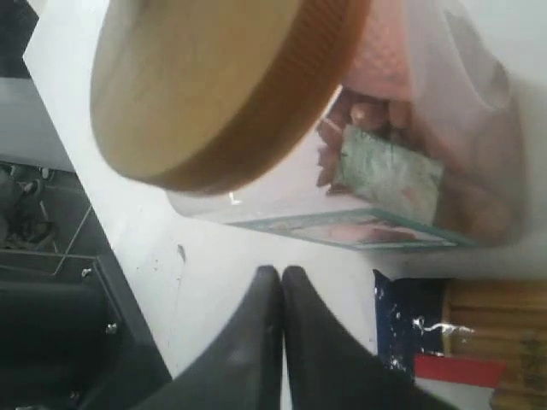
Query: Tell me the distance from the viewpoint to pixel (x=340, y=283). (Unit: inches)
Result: About 9 in.
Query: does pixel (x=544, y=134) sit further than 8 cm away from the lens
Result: Yes.
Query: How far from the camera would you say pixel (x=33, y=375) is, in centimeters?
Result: About 30 cm.
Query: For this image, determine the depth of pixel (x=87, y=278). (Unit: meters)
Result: About 0.35 m.
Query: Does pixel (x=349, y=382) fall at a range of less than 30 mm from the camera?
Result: No.
